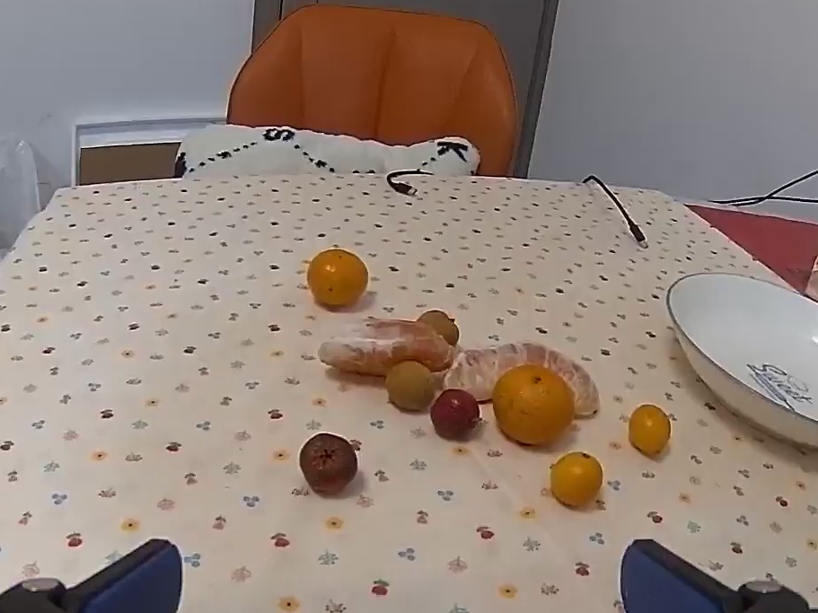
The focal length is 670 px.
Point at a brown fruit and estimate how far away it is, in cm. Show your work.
Pixel: (329, 464)
Edges: (326, 496), (329, 432)
Apparent size = √((329 − 326)² + (496 − 432)²) = 64 px
True size ≈ 2.8 cm
Distance = focal length × true size ÷ apparent size = 670 × 2.8 ÷ 64 = 29.3 cm
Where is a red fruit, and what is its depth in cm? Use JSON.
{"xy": [455, 413], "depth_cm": 33.2}
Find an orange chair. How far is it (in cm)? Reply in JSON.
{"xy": [375, 84], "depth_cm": 104.5}
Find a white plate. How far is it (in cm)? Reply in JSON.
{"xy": [761, 335], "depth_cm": 46.4}
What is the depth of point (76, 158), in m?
1.553
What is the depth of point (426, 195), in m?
0.650
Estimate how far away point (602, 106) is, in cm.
161.9
